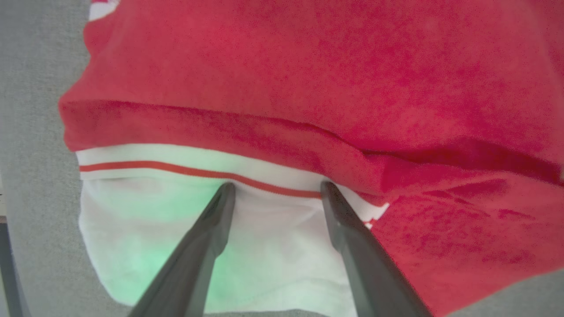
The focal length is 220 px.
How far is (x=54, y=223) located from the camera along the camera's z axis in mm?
136

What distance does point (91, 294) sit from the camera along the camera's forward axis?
0.478 feet

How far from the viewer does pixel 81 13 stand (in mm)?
112

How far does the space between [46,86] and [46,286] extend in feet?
0.468

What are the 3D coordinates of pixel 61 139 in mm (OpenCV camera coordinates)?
(-133, -17, 125)

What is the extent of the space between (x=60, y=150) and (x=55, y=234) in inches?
2.31

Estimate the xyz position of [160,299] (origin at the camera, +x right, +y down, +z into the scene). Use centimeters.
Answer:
(-3.2, 3.5, 5.6)

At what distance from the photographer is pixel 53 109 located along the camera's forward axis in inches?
4.81

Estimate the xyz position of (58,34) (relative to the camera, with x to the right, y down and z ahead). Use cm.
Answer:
(-12.7, -7.6, 11.5)

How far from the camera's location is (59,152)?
4.99 inches

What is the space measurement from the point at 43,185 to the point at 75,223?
0.031m

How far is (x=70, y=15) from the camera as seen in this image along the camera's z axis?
0.369 ft

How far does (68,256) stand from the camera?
5.51 inches

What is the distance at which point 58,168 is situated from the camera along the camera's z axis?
129 mm

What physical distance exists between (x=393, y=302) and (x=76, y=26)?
0.632ft

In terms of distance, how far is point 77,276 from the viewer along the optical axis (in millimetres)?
143
